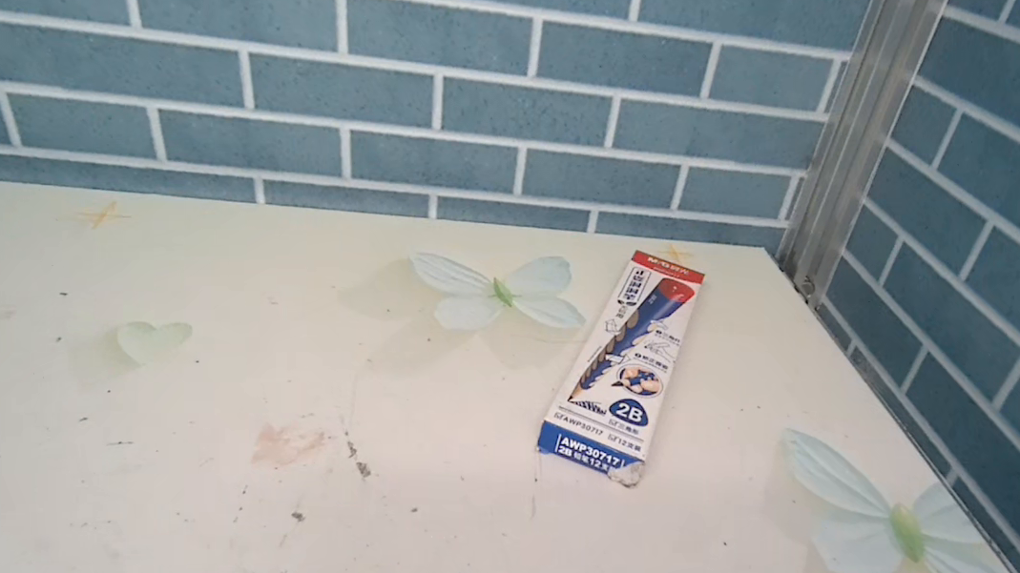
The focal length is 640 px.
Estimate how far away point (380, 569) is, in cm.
23.7
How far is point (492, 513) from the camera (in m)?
0.265
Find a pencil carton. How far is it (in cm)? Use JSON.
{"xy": [612, 395], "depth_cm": 31.3}
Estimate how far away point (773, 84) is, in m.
0.473
